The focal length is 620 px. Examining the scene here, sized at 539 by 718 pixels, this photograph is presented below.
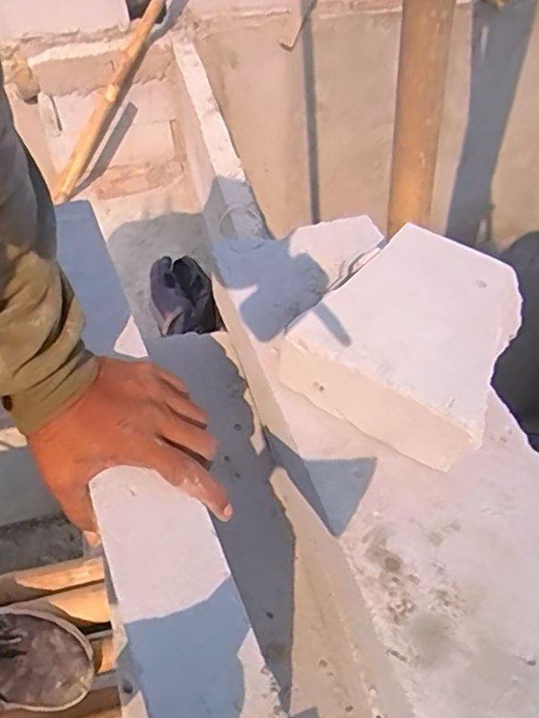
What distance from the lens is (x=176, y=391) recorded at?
0.49 metres

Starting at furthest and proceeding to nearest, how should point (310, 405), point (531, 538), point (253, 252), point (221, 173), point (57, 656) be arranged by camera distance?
point (221, 173) > point (57, 656) > point (253, 252) > point (310, 405) > point (531, 538)

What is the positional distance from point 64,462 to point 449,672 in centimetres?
30.6

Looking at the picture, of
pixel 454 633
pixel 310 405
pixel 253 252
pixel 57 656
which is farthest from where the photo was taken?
pixel 57 656

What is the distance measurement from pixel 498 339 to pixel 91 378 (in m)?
0.33

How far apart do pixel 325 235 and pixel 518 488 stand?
360 millimetres

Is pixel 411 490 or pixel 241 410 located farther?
pixel 241 410

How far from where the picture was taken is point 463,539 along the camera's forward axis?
1.560 feet

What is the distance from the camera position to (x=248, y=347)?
24.25 inches

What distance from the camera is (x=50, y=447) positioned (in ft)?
1.44

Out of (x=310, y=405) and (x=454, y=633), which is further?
(x=310, y=405)

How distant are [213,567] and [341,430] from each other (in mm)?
185

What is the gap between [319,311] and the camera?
1.739ft

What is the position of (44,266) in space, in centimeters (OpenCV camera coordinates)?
(-14.1, -5.8, 39.0)

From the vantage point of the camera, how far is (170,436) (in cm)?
45.5

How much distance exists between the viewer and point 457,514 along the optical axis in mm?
488

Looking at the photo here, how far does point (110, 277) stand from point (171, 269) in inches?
63.57

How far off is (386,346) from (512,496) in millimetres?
161

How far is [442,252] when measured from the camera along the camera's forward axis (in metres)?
0.60

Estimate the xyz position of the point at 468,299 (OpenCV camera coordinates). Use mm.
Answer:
(177, -53, 553)

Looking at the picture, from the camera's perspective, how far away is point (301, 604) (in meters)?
0.58

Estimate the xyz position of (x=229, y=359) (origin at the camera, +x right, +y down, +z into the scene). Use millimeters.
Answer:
(-51, 1, 790)
